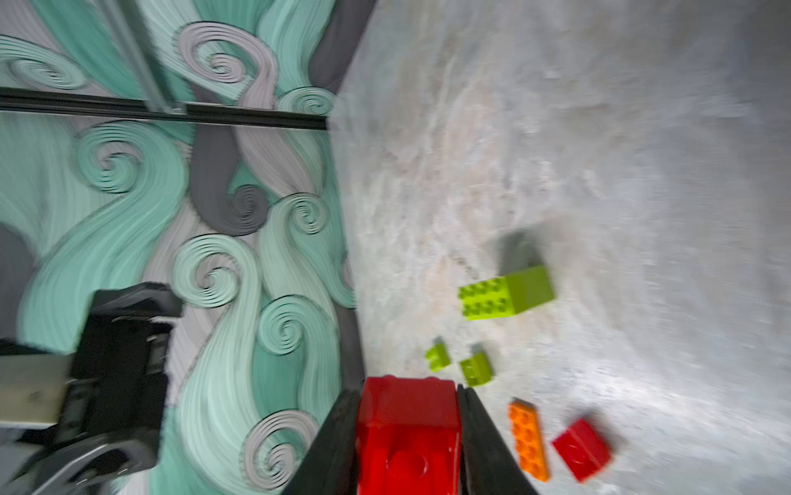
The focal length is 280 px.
The lime green brick @ (504, 296) — real length? Give it in mm. Leave out the unit.
78
Find the distance between the lime green brick @ (504, 296) and the camera. Give it in mm. Leave out the unit.
227
